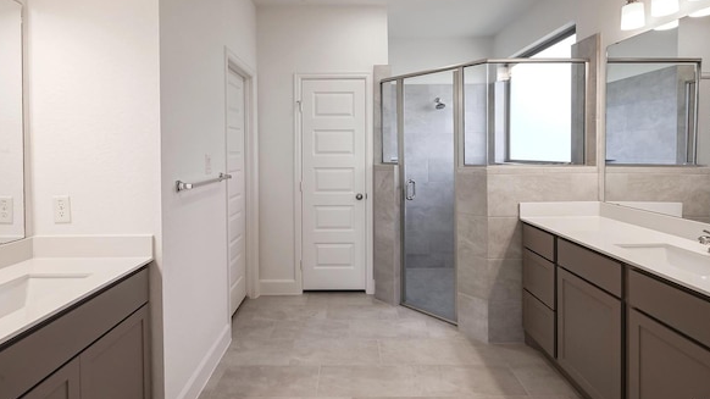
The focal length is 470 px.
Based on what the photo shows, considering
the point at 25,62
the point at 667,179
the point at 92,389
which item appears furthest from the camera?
the point at 667,179

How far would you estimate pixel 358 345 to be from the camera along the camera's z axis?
10.7ft

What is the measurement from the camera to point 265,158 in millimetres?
4442

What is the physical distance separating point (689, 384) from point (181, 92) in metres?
2.42

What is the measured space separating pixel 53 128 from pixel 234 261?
2144mm

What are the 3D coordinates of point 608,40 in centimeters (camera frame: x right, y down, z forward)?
(171, -107, 318)

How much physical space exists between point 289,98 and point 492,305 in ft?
8.43

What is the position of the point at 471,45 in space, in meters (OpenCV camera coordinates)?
(1.43, -1.89, 5.78)

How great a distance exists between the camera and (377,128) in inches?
173

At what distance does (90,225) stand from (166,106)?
622mm

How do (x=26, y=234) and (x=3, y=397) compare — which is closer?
(x=3, y=397)

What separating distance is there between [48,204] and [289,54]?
2831 mm

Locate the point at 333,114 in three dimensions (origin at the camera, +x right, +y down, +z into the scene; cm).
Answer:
(-20, -81, 443)

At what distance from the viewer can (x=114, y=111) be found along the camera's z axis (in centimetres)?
203

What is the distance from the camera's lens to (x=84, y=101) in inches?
79.7

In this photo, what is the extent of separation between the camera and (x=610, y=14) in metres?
3.14

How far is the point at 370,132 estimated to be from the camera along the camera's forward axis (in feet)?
14.4

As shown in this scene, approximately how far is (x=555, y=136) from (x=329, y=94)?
2.02 meters

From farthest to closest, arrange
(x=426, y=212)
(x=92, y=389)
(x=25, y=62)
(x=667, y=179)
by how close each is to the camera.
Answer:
(x=426, y=212) > (x=667, y=179) > (x=25, y=62) > (x=92, y=389)

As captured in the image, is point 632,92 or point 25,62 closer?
point 25,62

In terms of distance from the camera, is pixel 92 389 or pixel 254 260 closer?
pixel 92 389

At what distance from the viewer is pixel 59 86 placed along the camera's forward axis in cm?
202

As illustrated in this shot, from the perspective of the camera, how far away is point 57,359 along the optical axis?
1403 millimetres
